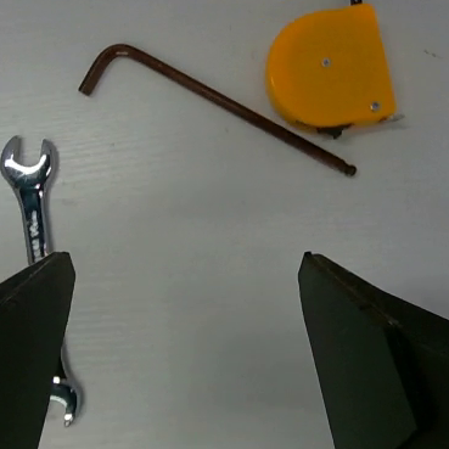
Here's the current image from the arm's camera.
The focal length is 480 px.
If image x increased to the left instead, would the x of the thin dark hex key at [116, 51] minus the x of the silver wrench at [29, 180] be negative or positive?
negative
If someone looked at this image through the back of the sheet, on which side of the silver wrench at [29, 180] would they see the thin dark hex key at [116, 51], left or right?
left
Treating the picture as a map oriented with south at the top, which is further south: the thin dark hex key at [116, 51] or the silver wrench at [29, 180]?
the thin dark hex key
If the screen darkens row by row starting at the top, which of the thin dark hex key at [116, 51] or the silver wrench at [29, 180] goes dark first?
the thin dark hex key
